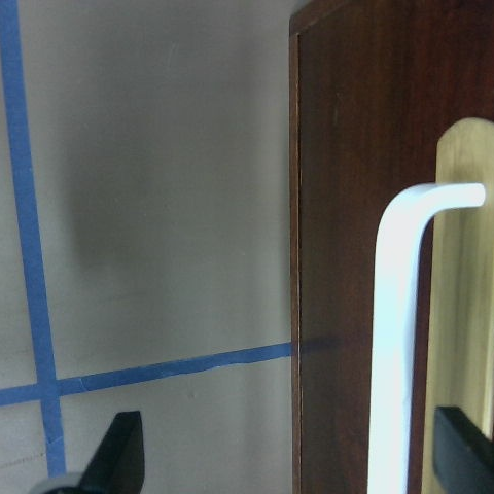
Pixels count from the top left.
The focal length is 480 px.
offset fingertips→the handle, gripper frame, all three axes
3.8 centimeters right; 7.1 centimeters up; 0.8 centimeters back

